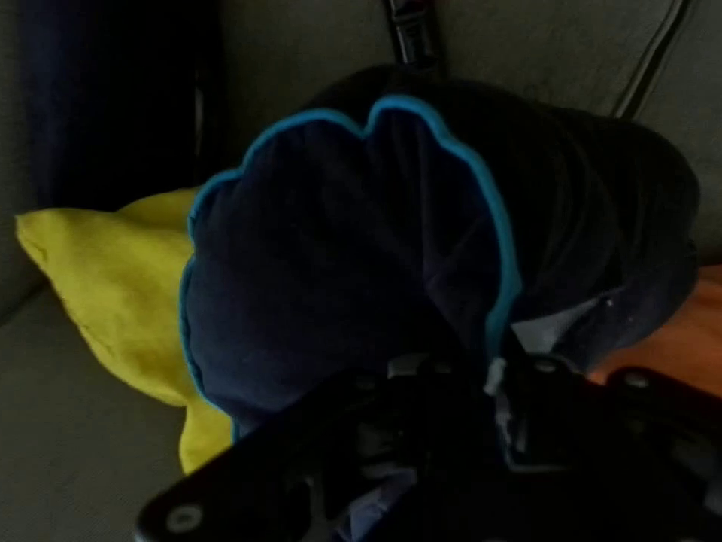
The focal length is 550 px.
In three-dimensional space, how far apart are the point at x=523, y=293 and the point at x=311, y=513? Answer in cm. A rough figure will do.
Roughly 7 centimeters in a straight line.

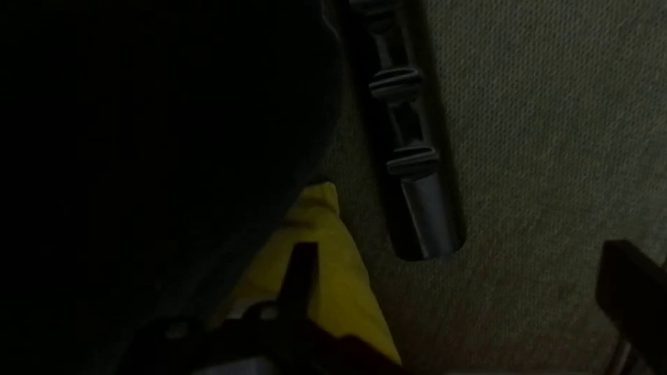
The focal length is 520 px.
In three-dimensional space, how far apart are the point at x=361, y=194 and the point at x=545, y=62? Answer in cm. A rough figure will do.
Roughly 13 centimeters in a straight line.

